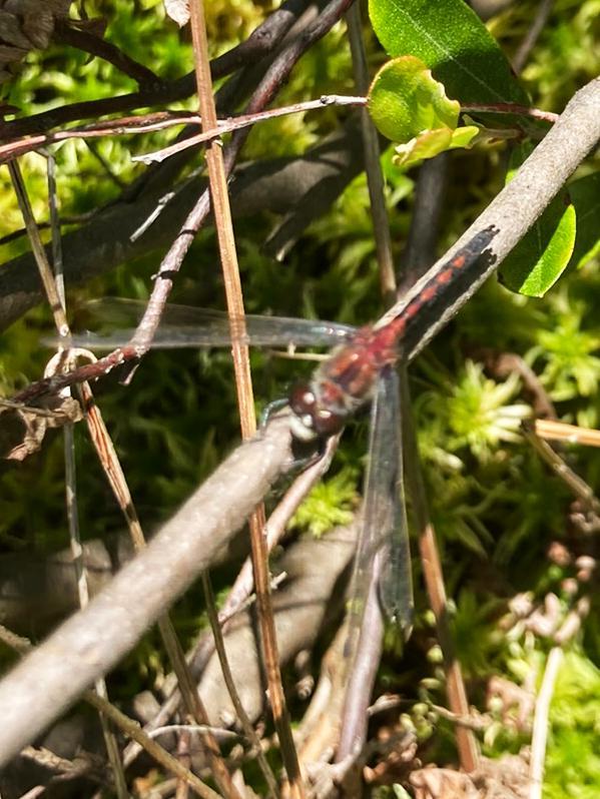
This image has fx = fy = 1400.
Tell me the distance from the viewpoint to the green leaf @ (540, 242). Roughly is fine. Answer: 14 centimeters
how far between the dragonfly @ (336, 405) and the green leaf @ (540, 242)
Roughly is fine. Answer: 3 centimeters
